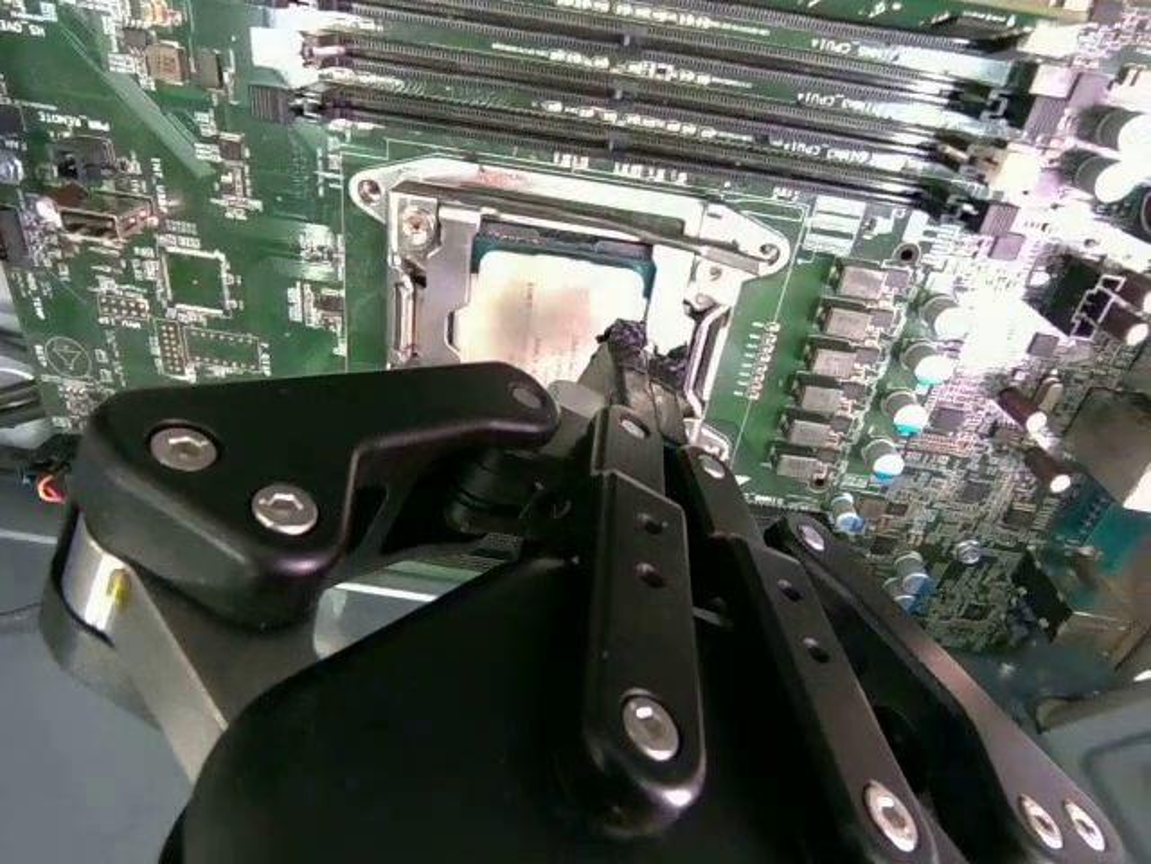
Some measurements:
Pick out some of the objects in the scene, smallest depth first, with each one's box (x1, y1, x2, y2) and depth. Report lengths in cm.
silver cylindrical capacitor: [1074, 155, 1142, 203]; 14.8 cm
black RAM slot: [320, 86, 926, 205]; 15.2 cm
silver cylindrical capacitor: [1097, 302, 1151, 347]; 16.0 cm
silver cylindrical capacitor: [919, 293, 971, 340]; 16.4 cm
green motherboard: [0, 0, 1151, 652]; 16.6 cm
silver cylindrical capacitor: [901, 340, 955, 385]; 17.1 cm
silver cylindrical capacitor: [998, 387, 1048, 434]; 17.8 cm
silver cylindrical capacitor: [883, 391, 930, 436]; 17.8 cm
silver cylindrical capacitor: [1023, 446, 1072, 495]; 18.4 cm
silver cylindrical capacitor: [863, 437, 905, 482]; 18.5 cm
silver cylindrical capacitor: [829, 493, 863, 533]; 19.5 cm
silver cylindrical capacitor: [894, 553, 932, 596]; 20.5 cm

